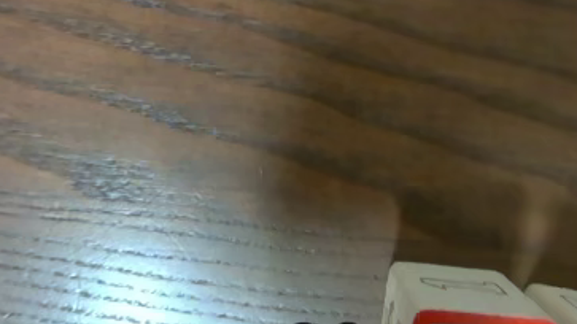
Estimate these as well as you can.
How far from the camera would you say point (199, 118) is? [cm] 12.6 cm or so.
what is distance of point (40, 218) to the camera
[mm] 130 mm or so.
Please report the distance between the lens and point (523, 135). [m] The depth is 0.124 m.
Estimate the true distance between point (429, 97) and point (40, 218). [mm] That's roughly 99 mm.
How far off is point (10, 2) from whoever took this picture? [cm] About 12.4 cm from the camera.
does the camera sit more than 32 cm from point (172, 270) No
